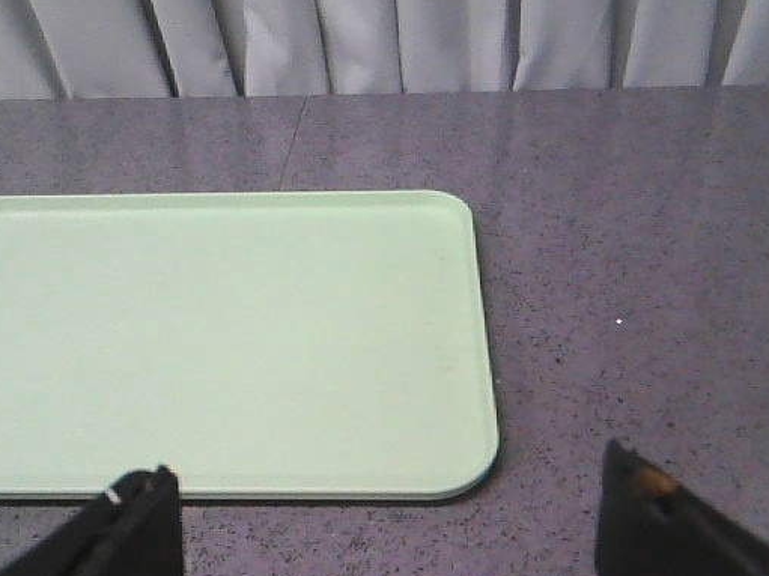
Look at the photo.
Robot, how far forward along the tool axis is the tray at pixel x=187, y=339 from your fingertips, in cm?
30.2
From the jaws, how far left or right is the tray at pixel x=187, y=339, in cm? Count right as positive.
-11.2
